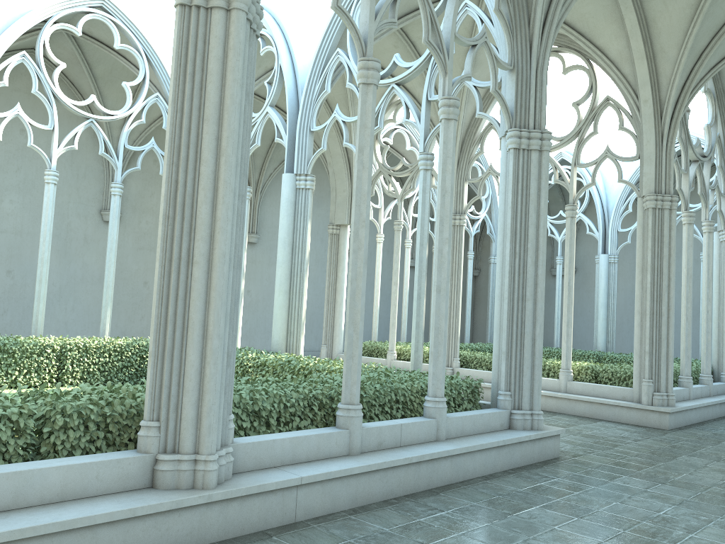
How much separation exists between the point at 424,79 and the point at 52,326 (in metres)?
11.0

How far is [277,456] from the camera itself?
511 cm

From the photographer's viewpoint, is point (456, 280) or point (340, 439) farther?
point (456, 280)

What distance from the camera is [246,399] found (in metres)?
5.45

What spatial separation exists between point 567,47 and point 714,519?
10.1 m

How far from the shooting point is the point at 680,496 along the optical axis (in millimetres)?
6256

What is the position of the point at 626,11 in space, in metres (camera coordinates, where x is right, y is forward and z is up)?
(4.50, 10.72, 4.44)

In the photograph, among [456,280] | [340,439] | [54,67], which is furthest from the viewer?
[54,67]

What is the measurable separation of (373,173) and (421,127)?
9087mm

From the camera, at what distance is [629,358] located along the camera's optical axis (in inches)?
735

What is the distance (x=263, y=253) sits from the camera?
67.6ft

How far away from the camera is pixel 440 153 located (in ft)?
22.5

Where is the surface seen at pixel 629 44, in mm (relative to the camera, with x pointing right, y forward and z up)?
(4726, 11133, 4036)

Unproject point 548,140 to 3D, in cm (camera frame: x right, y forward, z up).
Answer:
(234, 790, 165)

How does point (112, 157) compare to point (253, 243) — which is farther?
point (253, 243)

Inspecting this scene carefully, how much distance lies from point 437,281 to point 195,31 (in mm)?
3495

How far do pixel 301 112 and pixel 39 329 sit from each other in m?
6.33

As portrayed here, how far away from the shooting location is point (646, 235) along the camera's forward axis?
11215 mm

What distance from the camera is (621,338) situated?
79.3 feet

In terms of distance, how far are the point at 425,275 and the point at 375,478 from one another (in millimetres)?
4092

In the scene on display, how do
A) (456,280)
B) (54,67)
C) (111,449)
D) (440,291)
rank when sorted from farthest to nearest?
(54,67)
(456,280)
(440,291)
(111,449)

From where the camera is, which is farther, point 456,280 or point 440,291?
point 456,280

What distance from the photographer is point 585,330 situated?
2522cm
